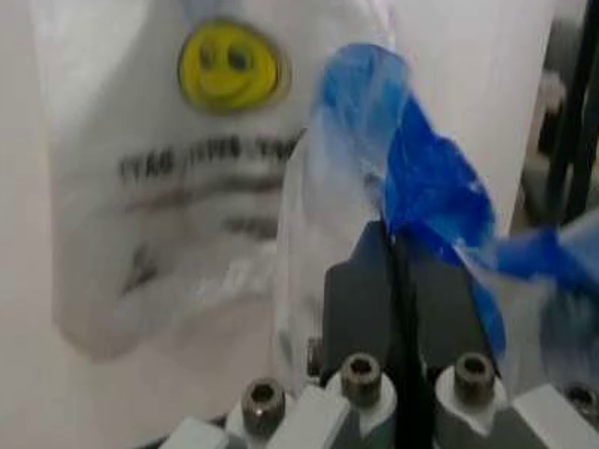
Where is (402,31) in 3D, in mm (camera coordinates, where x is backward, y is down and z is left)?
(-557, -166, -120)

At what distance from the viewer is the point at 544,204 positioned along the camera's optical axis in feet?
4.136

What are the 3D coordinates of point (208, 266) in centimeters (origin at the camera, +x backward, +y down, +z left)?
(-47.3, 3.1, 8.5)

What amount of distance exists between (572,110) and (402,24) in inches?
35.88

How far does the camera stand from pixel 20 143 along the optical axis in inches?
15.94

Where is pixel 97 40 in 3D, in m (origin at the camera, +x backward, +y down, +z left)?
(-0.344, -0.092, 0.135)

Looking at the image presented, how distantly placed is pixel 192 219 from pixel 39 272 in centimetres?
13.3

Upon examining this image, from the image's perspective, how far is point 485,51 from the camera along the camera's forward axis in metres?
0.634

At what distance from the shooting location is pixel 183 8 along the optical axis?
391mm

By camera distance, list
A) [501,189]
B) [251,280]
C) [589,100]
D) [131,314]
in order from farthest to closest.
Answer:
[589,100], [501,189], [251,280], [131,314]

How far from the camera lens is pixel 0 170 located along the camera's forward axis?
405 millimetres

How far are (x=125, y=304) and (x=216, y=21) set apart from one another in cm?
19.3

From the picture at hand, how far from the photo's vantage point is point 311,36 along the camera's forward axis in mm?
454

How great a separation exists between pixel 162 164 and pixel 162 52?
0.065 metres

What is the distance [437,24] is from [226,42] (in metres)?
0.276

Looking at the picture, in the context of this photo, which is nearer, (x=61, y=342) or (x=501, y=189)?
(x=61, y=342)

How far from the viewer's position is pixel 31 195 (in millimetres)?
419

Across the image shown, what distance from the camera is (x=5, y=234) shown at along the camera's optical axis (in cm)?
41.9

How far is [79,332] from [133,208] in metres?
0.079

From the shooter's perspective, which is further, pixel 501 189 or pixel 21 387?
pixel 501 189

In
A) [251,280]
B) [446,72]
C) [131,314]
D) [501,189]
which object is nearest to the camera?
[131,314]

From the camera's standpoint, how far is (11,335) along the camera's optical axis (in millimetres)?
443

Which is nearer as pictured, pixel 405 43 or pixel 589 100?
pixel 405 43
